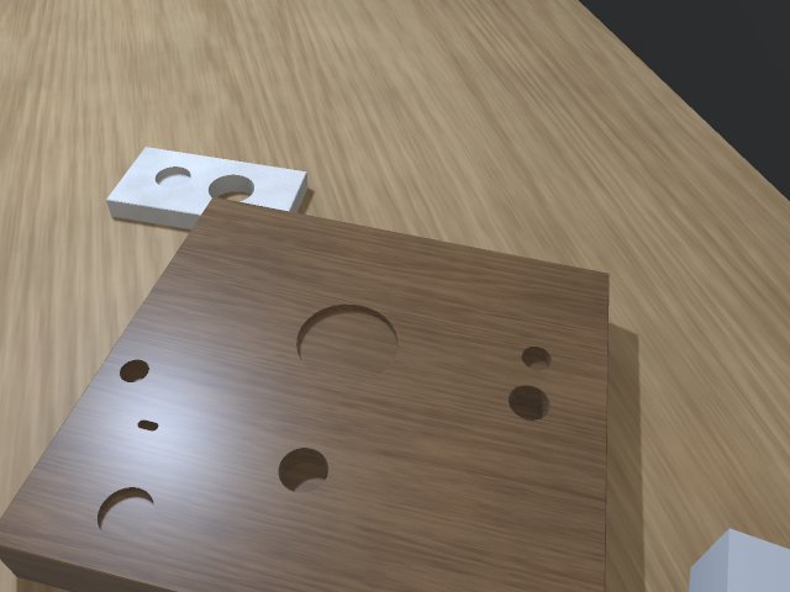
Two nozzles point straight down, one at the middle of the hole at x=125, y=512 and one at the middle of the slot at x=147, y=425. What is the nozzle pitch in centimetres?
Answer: 3.6 cm.
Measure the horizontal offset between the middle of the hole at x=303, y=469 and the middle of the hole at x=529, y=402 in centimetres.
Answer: 9.9 cm.
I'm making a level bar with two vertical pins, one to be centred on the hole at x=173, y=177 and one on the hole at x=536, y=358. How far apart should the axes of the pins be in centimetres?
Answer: 24.4 cm.
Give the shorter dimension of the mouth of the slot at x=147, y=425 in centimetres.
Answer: 0.4 cm.
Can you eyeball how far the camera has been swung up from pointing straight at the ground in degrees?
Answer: 43°.
